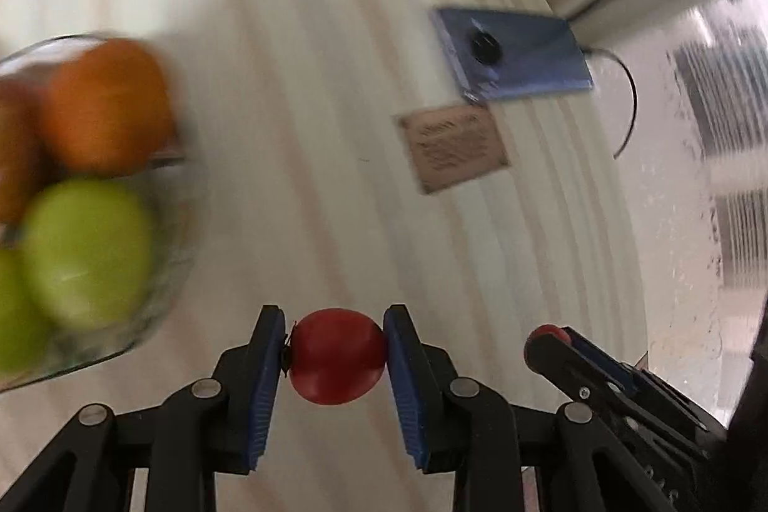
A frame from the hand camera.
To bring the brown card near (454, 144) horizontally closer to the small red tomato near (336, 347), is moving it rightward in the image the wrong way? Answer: yes
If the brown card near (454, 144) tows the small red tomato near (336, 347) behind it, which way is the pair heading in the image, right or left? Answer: right
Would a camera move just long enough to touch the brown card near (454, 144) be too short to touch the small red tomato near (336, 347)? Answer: no
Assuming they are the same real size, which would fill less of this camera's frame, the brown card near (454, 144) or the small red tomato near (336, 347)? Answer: the brown card
